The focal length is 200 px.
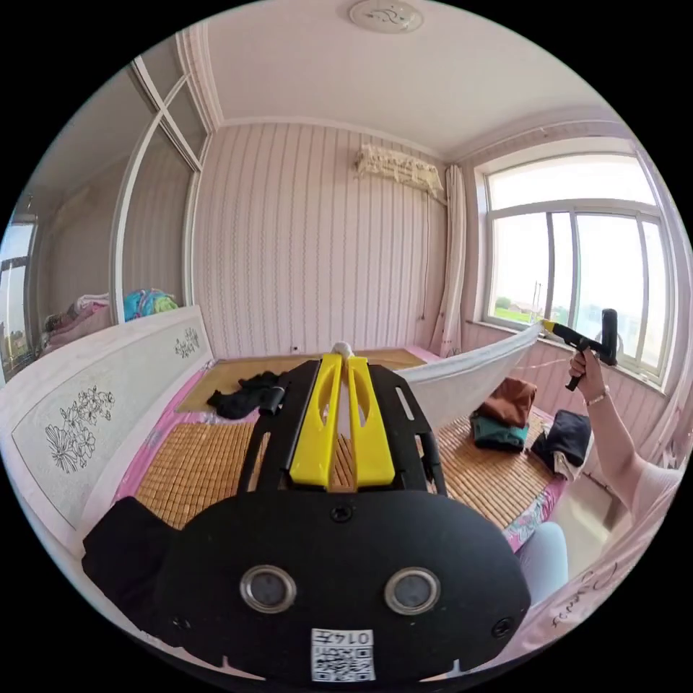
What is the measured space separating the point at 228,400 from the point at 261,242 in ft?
5.322

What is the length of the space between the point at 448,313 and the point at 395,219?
1450 mm

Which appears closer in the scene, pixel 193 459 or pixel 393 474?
pixel 393 474

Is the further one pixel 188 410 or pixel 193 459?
pixel 188 410

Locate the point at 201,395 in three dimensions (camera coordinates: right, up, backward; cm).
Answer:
(-122.0, -34.2, -136.4)

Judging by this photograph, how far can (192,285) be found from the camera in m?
1.732

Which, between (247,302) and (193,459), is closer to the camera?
(193,459)

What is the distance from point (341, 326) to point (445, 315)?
4.791 ft

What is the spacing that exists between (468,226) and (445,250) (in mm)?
509

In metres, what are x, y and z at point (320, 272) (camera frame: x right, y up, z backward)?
(-0.349, 0.917, -2.183)

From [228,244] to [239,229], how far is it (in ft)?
0.646

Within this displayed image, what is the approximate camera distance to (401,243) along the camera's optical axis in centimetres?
235.5

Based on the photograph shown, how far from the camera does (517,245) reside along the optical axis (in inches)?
69.15

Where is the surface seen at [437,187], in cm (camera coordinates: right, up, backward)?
(111.4, 213.5, -194.4)

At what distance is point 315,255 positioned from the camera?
2.093 metres

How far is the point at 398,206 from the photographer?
2.149 meters

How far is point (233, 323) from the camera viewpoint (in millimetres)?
2027

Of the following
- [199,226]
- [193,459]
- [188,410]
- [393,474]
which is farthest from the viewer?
[199,226]

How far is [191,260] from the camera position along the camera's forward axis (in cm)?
163.9

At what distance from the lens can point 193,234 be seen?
1.551 meters

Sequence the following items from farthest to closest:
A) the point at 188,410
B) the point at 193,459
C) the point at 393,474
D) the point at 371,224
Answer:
the point at 371,224
the point at 188,410
the point at 193,459
the point at 393,474

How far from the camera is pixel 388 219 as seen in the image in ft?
7.162

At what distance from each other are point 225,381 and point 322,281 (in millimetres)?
1477
